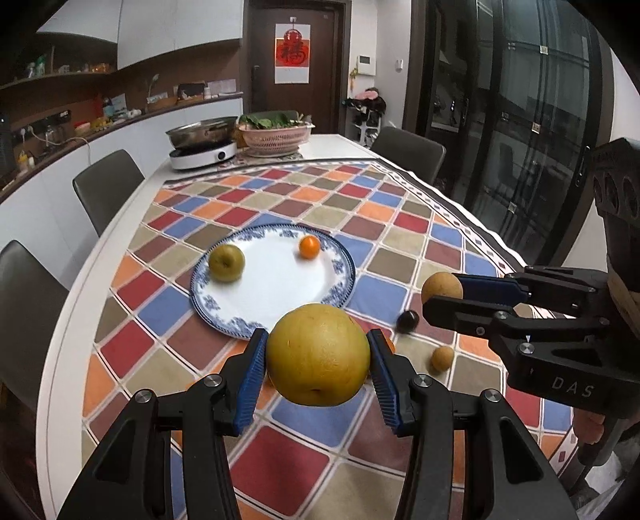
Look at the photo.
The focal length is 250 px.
How far is the small brown fruit at (x=441, y=286) from where the picture was taken? [centimetres] Roughly is fine.
Roughly 14 centimeters.
If you measured straight from the small orange at (x=310, y=247) to the small brown fruit at (x=441, y=286) with a ruler, what would you get? [centimetres] Roughly is fine.
Roughly 23 centimeters.
Of the little tan fruit at (x=442, y=359) and the big yellow pear at (x=317, y=353), which one is farther from the camera?
The little tan fruit.
What gripper opening do I need for the big yellow pear at (x=317, y=353)? [centimetres] Roughly is fine.
Roughly 5 centimeters.
Q: distance between the green pear at (x=227, y=262) and the big yellow pear at (x=317, y=353)? [centimetres] Roughly is fine.
Roughly 23 centimeters.
Tell me the distance between the little tan fruit at (x=442, y=359) and the dark round fruit at (x=407, y=321). [centimetres] Roughly is fine.
Roughly 6 centimeters.
